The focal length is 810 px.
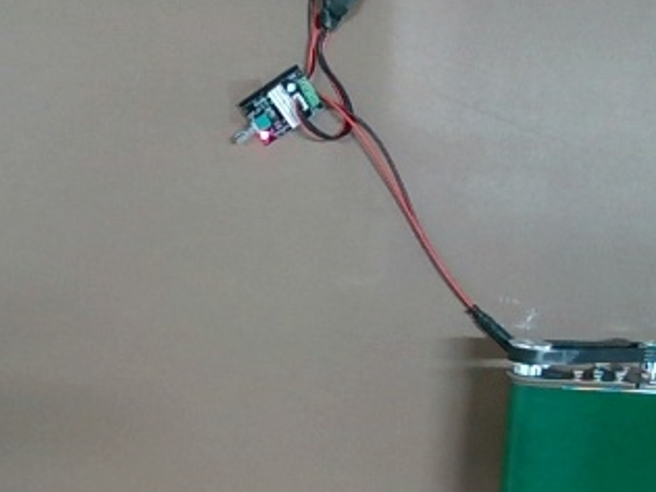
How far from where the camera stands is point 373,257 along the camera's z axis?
588 millimetres

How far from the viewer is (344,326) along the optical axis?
0.589m

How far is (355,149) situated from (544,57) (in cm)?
15.0

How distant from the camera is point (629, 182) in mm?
609

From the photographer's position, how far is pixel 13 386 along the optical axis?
0.559 meters

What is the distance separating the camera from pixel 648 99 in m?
0.606

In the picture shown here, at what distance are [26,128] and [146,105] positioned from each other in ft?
0.281

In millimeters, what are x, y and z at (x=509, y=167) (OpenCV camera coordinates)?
(129, -56, 596)

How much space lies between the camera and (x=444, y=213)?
59.2cm

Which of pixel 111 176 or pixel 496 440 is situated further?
pixel 496 440

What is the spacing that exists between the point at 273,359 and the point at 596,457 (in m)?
0.227

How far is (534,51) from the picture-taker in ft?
1.940

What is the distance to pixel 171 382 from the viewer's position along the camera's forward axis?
57.4cm

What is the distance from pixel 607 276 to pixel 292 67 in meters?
0.276

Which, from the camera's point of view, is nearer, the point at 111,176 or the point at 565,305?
the point at 111,176

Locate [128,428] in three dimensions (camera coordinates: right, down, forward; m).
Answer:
(-0.145, 0.132, 0.573)

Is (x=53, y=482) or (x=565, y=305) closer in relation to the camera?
(x=53, y=482)

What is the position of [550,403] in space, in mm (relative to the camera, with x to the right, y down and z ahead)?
(145, 103, 542)

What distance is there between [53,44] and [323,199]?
0.217m

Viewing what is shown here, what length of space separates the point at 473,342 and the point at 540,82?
0.193 metres

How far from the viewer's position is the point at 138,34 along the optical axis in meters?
0.552
